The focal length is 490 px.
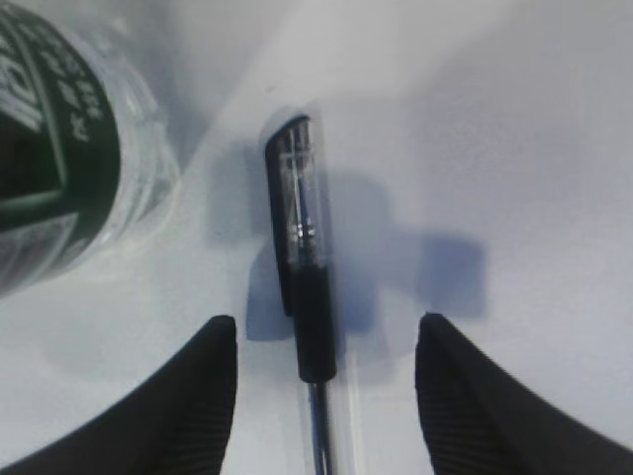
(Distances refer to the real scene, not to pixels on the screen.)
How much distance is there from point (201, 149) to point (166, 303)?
1.67 inches

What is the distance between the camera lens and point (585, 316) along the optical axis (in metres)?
0.125

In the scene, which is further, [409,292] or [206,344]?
[409,292]

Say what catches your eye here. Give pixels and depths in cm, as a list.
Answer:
- pen (302, 262): 12.2 cm

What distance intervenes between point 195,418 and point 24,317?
0.076 metres

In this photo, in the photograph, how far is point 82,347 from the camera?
13.5 centimetres

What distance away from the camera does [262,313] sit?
130 millimetres

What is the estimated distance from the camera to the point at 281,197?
0.121 meters

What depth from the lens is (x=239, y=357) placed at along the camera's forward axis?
0.133 m

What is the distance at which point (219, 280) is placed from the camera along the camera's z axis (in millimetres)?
129

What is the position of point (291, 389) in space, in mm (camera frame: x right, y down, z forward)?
(-7, 46, 134)

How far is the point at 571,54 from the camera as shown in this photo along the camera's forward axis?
114mm

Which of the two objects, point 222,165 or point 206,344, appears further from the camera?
point 222,165

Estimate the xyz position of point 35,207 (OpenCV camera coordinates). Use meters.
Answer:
(-0.036, -0.002, 0.062)

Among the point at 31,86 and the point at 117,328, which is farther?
the point at 117,328

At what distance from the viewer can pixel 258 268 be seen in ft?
0.420

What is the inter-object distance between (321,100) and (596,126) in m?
0.065
